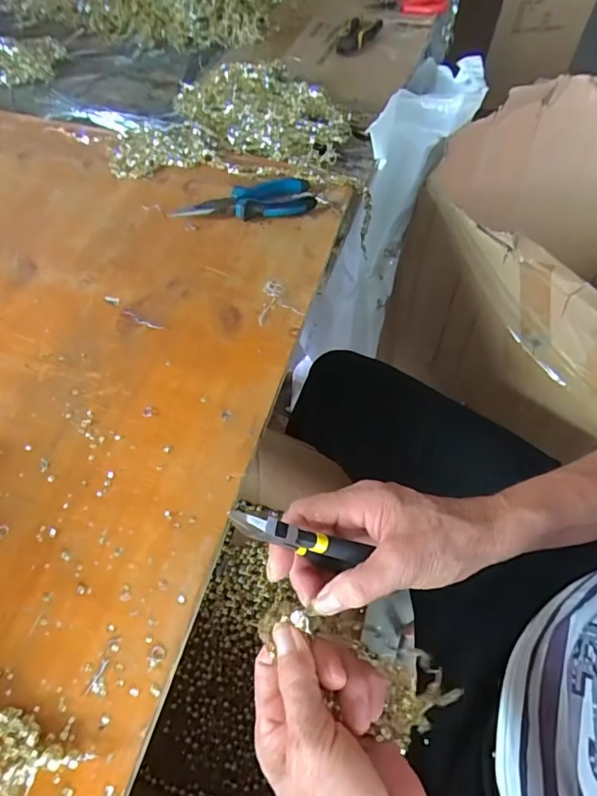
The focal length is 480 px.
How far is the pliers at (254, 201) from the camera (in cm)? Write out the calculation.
Edges: (174, 213), (317, 204)
True span across the view ≈ 15.7 cm
Span in pixels = √((317 − 174)² + (213 − 204)²) = 143 px
Distance from the camera = focal length × true span / span in pixels = 480 × 15.7 / 143 = 52.7 cm
